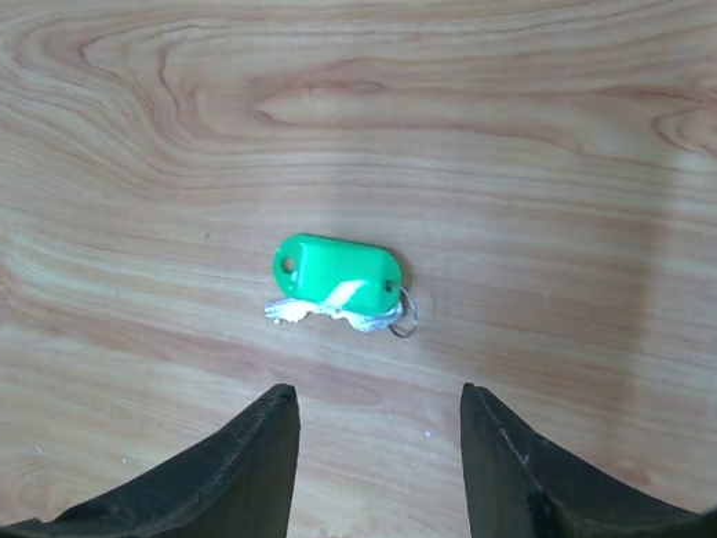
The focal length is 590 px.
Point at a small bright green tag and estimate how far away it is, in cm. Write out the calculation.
Location: (338, 272)
Endpoints: (332, 306), (344, 242)
Size in pixels = sqrt((344 - 332)^2 + (306 - 242)^2) = 65 px
Real size ≈ 2.1 cm
Depth = focal length * real size / size in pixels = 590 * 2.1 / 65 = 19.1 cm
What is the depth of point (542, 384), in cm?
17.8
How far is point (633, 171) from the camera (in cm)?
15.9
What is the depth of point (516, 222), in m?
0.173
